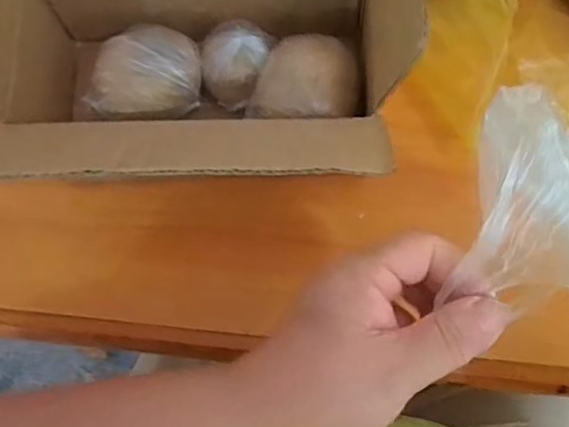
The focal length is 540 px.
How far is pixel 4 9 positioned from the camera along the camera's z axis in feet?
1.09

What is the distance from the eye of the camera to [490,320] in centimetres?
19.4

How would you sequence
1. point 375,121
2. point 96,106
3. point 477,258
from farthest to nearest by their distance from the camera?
point 96,106 > point 375,121 > point 477,258

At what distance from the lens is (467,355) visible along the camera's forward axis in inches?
7.52

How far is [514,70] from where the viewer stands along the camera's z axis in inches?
13.22

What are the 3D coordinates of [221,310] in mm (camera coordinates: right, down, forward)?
(-39, 63, 340)

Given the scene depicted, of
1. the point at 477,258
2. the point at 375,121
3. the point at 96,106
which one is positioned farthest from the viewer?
the point at 96,106

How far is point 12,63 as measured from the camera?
0.33 metres

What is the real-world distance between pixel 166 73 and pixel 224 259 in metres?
0.12

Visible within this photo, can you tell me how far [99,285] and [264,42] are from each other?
18.8cm

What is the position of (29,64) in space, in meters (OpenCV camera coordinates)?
(-0.149, -0.085, 0.348)

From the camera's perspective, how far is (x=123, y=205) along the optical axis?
0.37m

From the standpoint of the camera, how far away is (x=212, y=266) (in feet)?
1.15

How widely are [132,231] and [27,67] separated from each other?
112mm

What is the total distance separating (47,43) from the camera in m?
0.38

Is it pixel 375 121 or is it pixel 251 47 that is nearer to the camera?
pixel 375 121

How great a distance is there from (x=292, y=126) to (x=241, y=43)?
0.309ft

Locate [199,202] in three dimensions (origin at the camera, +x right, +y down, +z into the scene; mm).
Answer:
(-54, -5, 360)

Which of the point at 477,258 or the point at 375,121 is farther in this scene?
the point at 375,121

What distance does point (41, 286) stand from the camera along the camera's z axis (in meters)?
0.36

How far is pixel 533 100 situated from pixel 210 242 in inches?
8.44
